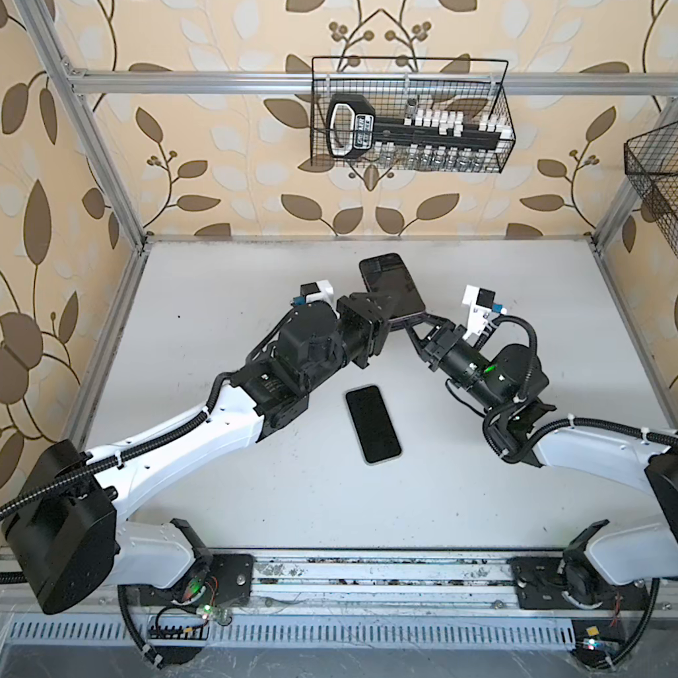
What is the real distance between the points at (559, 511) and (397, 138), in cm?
69.7
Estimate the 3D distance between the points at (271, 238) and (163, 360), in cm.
41.2
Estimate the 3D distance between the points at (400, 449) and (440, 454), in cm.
7.4
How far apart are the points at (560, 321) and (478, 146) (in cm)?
45.5
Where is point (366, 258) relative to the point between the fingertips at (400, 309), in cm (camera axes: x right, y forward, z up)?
-5.1, 5.7, 8.5
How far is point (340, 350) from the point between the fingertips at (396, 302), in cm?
14.5
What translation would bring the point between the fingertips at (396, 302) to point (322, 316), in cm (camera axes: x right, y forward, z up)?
-10.7, -16.4, -1.2
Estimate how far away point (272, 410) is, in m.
0.56
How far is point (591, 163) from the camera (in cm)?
108.4
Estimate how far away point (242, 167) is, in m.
1.09
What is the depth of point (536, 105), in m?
0.98
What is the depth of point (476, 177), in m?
1.12
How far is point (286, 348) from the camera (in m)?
0.57
